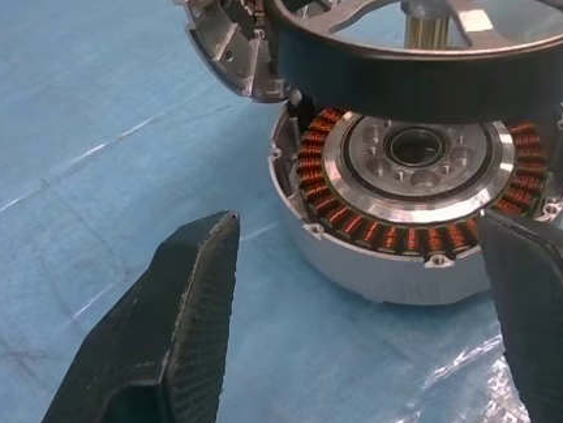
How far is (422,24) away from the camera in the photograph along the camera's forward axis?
0.403ft

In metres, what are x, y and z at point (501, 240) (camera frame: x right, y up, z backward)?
(0.042, -0.006, -0.096)

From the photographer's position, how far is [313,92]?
0.111m

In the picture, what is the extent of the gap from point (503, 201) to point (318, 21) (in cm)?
7.6

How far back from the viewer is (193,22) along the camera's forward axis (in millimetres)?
130

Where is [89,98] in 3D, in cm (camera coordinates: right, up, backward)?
(-9.9, 5.8, -26.3)

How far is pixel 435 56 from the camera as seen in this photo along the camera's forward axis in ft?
0.300

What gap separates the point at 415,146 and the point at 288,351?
7.6 cm

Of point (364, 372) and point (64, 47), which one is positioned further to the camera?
point (64, 47)

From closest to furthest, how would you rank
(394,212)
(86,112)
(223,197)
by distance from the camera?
1. (394,212)
2. (223,197)
3. (86,112)

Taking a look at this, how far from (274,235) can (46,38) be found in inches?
8.89

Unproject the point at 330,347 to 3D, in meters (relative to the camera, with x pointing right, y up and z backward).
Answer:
(0.015, -0.042, -0.159)

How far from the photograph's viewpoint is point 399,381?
5.88 inches

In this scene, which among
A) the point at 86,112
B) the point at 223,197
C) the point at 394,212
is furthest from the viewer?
the point at 86,112

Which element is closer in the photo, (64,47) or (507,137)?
(507,137)

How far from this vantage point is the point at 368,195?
15.4cm

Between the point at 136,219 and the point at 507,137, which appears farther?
the point at 136,219

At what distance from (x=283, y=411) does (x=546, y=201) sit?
9.6 centimetres

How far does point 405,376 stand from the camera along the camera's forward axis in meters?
0.150

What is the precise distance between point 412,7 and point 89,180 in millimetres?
158

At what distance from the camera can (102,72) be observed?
27.7cm

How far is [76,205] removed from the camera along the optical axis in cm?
21.3
